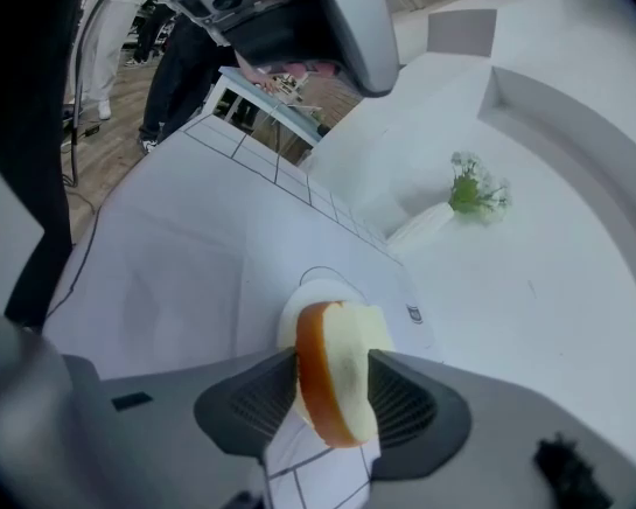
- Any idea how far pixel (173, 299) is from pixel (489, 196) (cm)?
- My estimate is 56.3 cm.
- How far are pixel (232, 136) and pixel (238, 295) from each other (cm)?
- Straight line: 24.2 cm.
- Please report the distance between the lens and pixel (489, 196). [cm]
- Estimated at 29.9 cm.
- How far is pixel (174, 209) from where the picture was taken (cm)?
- It's about 11.9 cm away.
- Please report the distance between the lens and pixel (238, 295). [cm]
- Roughly 12.5 cm.
